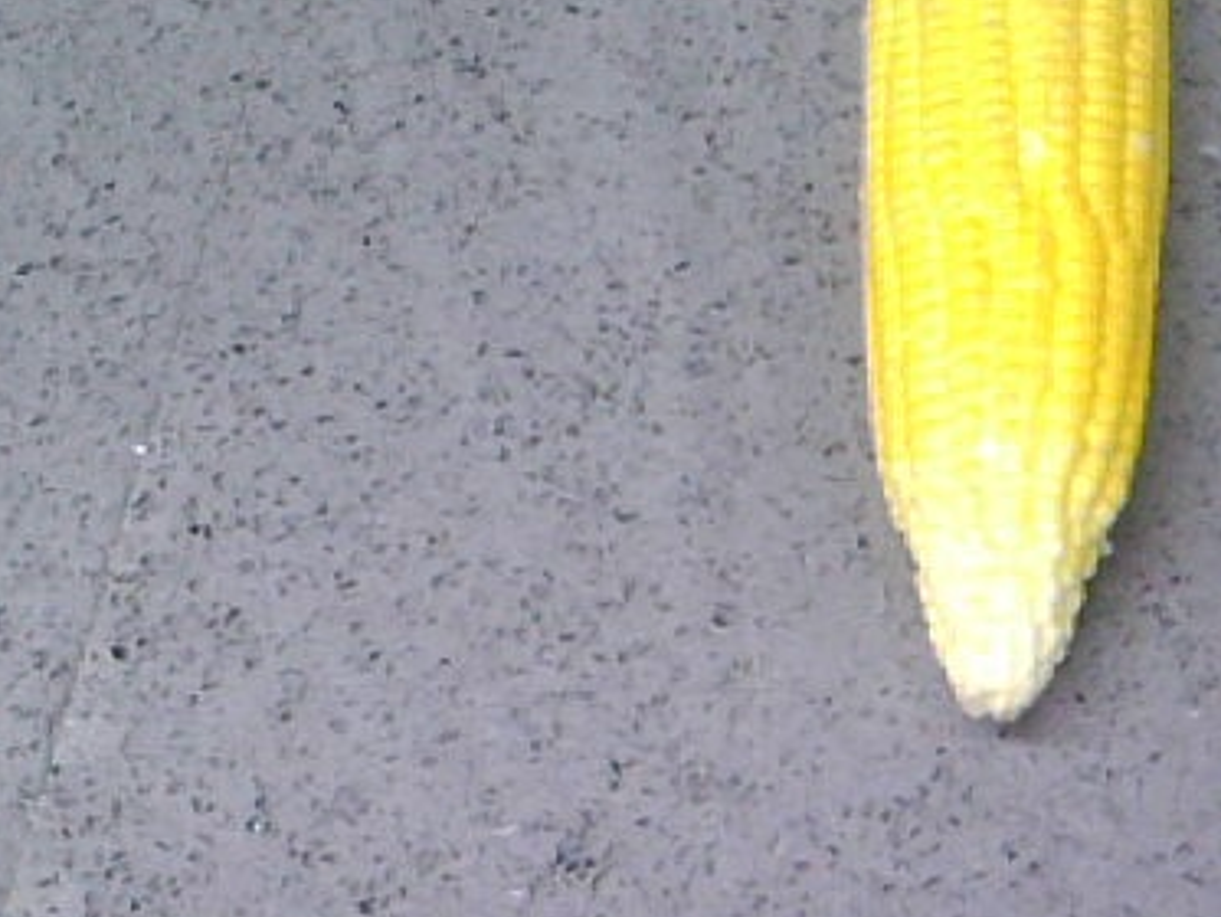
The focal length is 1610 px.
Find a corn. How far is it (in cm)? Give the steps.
Location: (1019, 34)
Edge pixels: (869, 320), (1153, 320)
Apparent size = 1153 − 869 = 284 px
Actual size ≈ 4.3 cm
Distance = focal length × actual size ÷ apparent size = 1610 × 4.3 ÷ 284 = 24.4 cm
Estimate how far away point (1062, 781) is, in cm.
24.5
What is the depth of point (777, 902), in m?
0.24
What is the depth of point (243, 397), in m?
0.28
